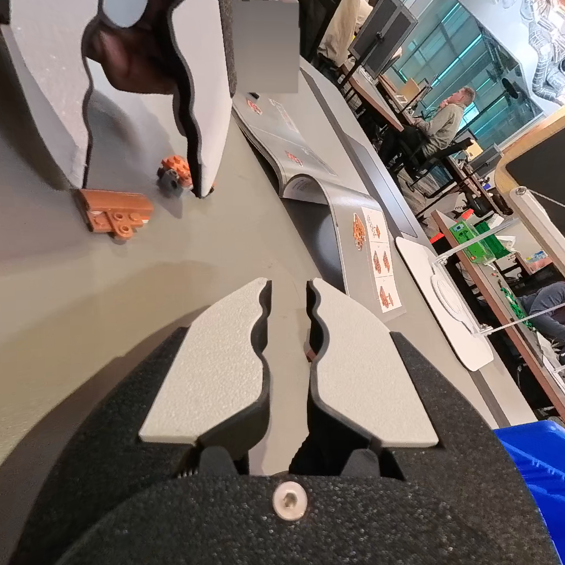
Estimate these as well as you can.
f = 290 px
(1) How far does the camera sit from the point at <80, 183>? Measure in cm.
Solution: 14.0cm
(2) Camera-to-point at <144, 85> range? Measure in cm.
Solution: 18.5cm
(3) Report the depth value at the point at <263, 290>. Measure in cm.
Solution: 11.6cm
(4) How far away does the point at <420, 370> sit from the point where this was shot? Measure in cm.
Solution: 7.9cm
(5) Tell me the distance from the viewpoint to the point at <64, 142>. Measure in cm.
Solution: 13.0cm
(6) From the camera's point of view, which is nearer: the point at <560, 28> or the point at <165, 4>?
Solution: the point at <165, 4>
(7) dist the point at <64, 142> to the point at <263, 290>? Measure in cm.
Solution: 10.7cm
